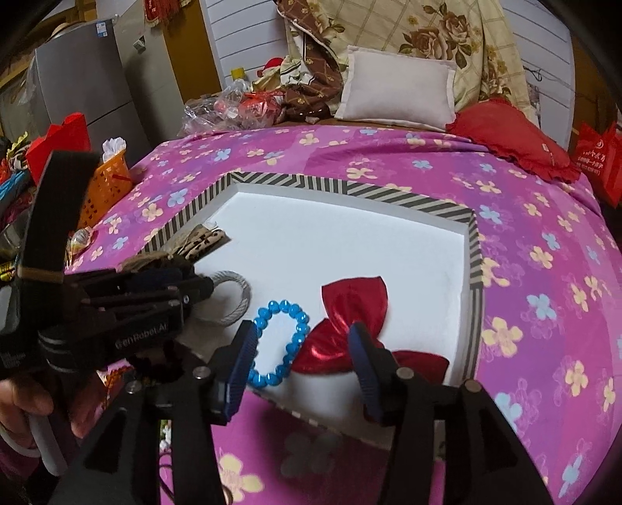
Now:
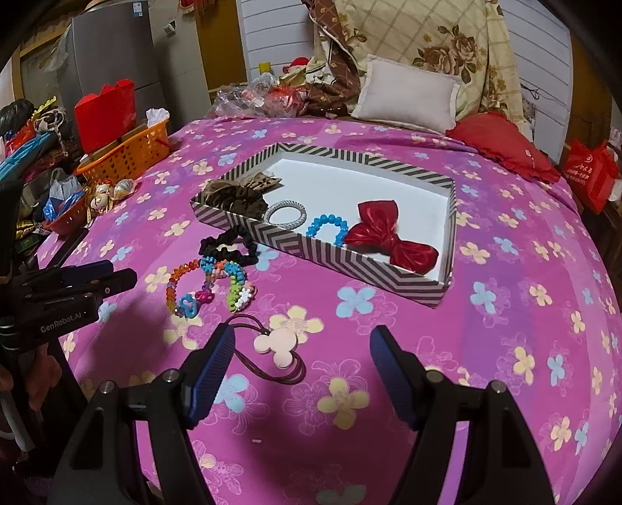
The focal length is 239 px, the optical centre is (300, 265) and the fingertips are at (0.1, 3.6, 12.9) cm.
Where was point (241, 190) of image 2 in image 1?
[167, 263]
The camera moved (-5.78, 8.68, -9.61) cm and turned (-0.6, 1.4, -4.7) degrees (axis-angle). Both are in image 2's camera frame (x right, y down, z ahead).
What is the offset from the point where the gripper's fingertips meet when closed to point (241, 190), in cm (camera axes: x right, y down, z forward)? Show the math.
Same point in image 1: (167, 263)
Lens distortion: too large to triangulate
Depth by eye ≈ 30.0 cm
Right of the camera ≈ -7.8 cm
Down from the camera ≈ -10.0 cm
Offset = (right, down, depth) − fingertips = (-7.8, -10.0, 30.0) − (0.1, 3.6, 12.9) = (-7.9, -13.6, 17.1) cm
If I closed now, would that point be between the fingertips? no
